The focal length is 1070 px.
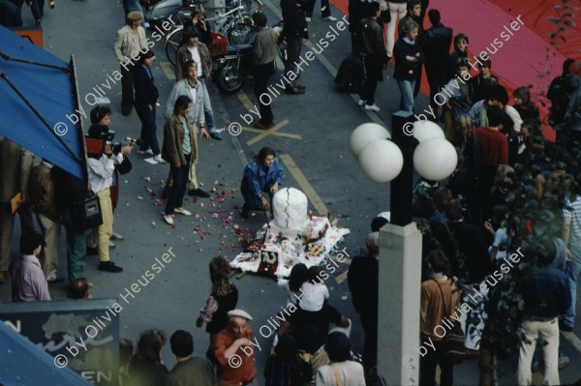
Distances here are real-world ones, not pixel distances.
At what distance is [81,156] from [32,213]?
11.8 feet

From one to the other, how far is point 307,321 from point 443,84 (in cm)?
784

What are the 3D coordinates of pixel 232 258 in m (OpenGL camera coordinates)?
(-0.72, -0.82, -13.36)

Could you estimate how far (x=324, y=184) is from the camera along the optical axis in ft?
50.3

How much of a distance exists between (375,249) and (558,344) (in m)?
2.05

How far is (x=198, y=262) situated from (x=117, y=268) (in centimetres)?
100

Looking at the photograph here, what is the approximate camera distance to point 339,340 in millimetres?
9188

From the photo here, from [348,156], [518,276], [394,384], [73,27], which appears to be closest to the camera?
[518,276]

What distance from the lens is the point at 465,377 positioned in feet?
37.0

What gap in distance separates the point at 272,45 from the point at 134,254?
16.0ft

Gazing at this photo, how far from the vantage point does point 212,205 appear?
48.0 feet

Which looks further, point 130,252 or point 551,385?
point 130,252

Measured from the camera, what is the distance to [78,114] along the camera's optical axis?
427 inches

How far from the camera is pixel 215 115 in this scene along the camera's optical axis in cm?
1759

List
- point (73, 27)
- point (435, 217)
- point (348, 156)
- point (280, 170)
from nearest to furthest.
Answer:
point (435, 217)
point (280, 170)
point (348, 156)
point (73, 27)

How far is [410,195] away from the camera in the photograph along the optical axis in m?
9.14

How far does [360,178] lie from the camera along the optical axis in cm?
1552

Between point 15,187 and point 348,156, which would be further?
point 348,156

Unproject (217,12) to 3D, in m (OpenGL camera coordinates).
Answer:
(-1.31, 3.24, -19.11)

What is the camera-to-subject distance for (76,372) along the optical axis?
9641mm

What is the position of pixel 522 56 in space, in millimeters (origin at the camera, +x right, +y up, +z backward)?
(4326, 2547, -19922)

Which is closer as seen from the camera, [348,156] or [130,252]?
[130,252]

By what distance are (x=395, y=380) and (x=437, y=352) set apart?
3.65 ft
